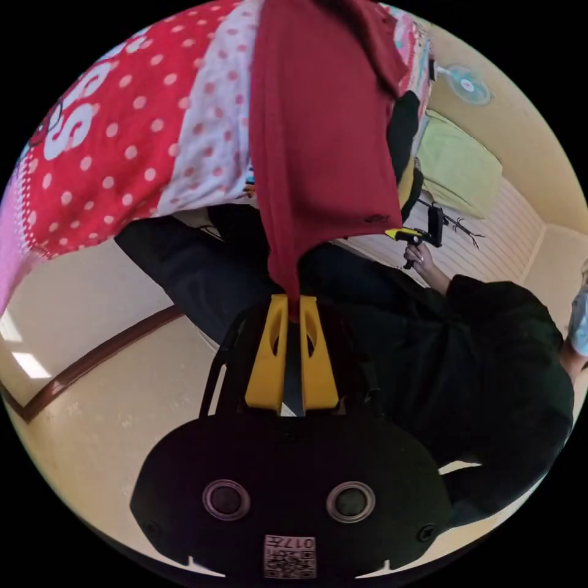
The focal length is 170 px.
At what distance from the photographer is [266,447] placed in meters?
0.043

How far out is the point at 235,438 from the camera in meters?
0.044

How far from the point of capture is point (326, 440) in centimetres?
4.5

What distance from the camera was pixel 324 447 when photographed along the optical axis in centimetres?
4.3
